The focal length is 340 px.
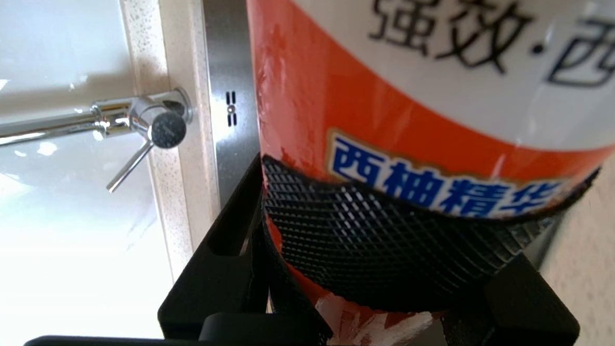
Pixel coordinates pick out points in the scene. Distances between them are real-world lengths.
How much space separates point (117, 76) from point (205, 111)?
0.413 feet

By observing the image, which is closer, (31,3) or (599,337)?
(599,337)

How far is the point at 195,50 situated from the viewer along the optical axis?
0.427 metres

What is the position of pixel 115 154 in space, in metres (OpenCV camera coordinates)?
(-0.279, -0.027, 0.500)

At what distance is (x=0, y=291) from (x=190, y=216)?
26.0 centimetres

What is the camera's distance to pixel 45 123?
15.25 inches

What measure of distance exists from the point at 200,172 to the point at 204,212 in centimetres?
7.1

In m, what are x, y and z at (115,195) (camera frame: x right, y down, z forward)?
(-0.292, 0.034, 0.524)

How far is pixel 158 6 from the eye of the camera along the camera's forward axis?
45.8 centimetres

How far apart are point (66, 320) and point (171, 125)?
38.5 centimetres

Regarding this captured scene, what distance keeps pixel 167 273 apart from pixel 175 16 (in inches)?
17.58

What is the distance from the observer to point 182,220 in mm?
605

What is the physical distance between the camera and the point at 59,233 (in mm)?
488

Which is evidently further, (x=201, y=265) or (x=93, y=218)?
(x=93, y=218)

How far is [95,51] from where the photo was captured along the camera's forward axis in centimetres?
43.5

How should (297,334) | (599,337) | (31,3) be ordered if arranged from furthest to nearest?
(31,3), (599,337), (297,334)

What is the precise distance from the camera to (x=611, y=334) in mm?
173

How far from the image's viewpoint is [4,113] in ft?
1.305

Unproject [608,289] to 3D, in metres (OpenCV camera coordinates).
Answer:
(0.155, 0.060, 0.168)

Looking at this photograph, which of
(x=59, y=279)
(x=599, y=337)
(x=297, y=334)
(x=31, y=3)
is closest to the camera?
(x=297, y=334)

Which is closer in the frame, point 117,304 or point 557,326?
point 557,326

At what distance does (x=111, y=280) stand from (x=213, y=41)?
426mm

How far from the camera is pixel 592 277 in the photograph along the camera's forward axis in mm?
172
